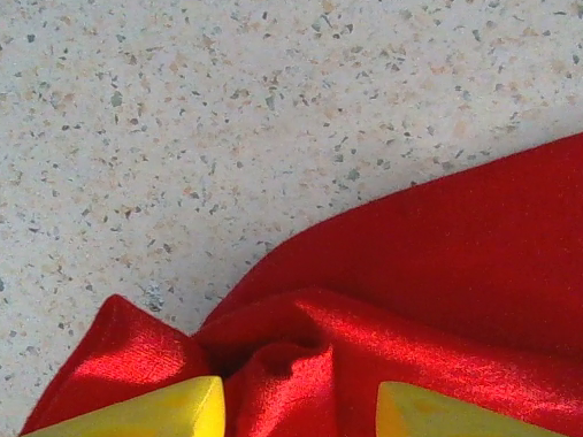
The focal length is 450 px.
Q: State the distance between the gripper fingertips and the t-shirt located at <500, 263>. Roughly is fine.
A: Approximately 7 centimetres
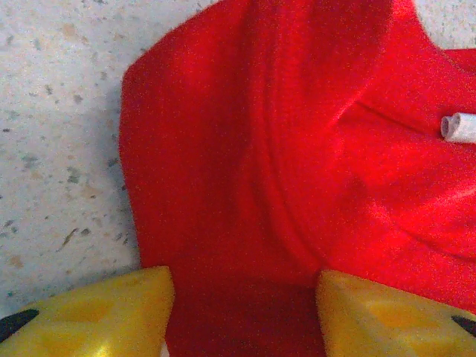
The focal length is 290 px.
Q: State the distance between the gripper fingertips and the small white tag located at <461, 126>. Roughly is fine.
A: Approximately 13 centimetres
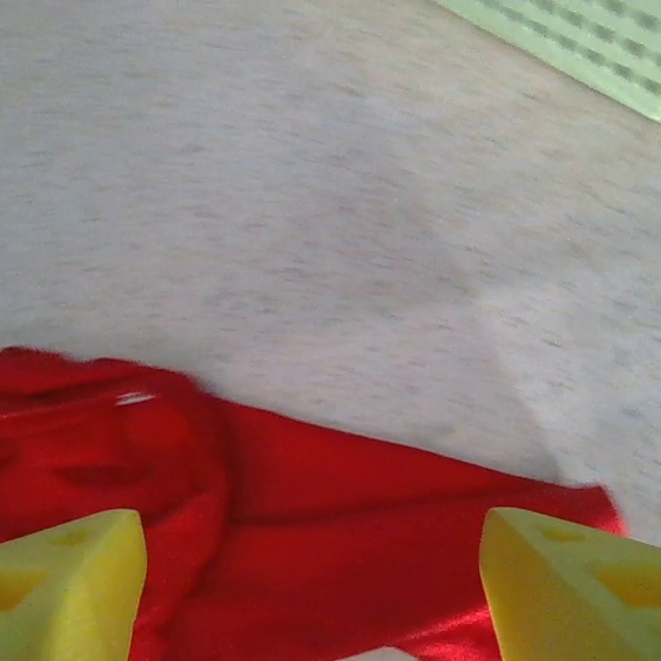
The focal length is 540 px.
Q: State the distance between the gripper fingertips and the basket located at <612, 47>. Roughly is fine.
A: Approximately 26 centimetres
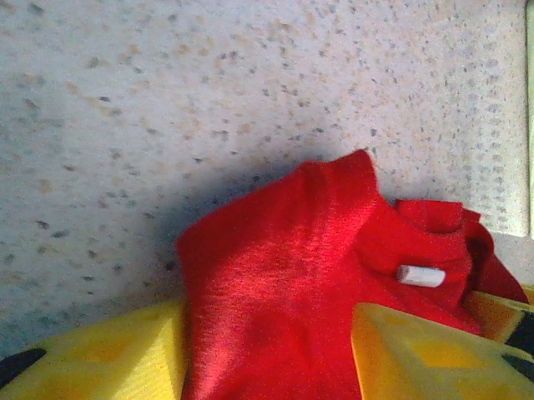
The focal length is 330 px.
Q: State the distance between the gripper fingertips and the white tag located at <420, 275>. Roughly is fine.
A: Approximately 10 centimetres
